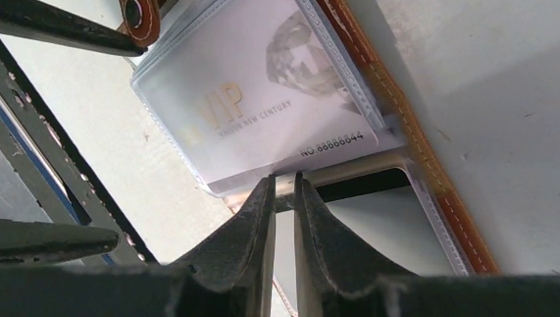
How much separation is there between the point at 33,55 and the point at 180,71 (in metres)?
0.153

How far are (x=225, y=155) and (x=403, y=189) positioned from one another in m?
0.066

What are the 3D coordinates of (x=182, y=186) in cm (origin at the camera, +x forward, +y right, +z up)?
(21.6, -4.9, -1.4)

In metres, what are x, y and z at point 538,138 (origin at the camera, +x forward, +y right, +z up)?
(0.099, 0.062, 0.005)

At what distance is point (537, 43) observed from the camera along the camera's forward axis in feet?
0.291

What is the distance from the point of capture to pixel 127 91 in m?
0.202

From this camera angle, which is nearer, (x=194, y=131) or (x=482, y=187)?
(x=482, y=187)

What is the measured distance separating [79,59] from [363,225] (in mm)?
166

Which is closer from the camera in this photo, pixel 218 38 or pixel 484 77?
pixel 484 77

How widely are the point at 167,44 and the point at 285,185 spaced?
6.3cm

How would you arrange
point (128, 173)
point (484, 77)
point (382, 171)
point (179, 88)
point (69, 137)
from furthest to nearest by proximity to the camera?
point (69, 137), point (128, 173), point (179, 88), point (382, 171), point (484, 77)

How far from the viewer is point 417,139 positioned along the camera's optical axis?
0.377 feet

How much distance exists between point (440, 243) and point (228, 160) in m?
0.078

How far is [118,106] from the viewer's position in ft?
0.705

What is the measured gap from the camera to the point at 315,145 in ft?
0.421

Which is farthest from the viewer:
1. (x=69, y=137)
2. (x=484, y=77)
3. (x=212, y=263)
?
(x=69, y=137)

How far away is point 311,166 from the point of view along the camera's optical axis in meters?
0.135

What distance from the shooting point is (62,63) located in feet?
0.752

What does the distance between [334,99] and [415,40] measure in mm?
25

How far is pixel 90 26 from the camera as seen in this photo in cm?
13.2

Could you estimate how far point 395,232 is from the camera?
0.443 feet

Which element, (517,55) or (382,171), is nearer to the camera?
(517,55)

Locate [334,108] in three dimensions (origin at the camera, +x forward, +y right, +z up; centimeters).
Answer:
(11.6, 1.5, 1.4)
